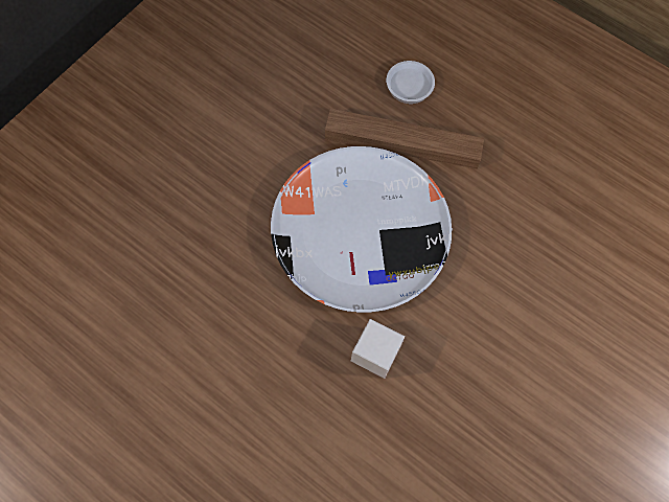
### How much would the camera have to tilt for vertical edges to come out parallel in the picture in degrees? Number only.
68

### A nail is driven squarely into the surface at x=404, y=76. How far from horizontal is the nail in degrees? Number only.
90

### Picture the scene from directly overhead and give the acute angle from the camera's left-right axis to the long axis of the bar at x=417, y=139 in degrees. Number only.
12

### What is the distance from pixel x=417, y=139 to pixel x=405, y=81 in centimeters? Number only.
10

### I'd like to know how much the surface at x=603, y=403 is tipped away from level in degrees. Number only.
0

